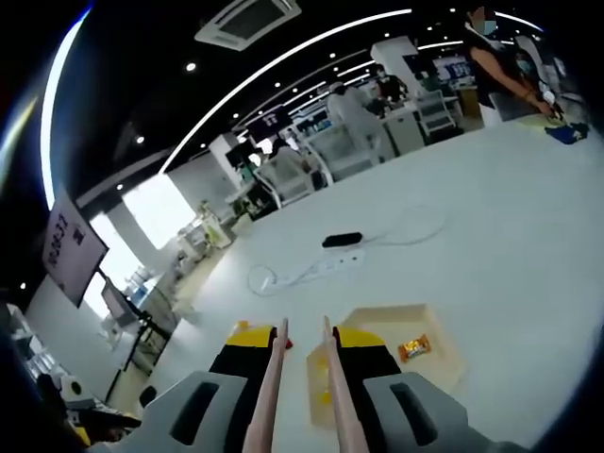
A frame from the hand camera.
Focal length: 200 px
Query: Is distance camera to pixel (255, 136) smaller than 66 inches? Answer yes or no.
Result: no
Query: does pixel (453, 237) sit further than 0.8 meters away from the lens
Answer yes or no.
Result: no
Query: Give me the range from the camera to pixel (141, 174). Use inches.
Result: Its depth is about 142.8 inches.
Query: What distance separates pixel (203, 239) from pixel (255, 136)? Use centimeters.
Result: 269.4 centimeters
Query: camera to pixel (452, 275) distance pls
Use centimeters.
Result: Roughly 26.9 centimeters from the viewpoint.
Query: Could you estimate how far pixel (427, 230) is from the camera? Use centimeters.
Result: About 38.5 centimeters.
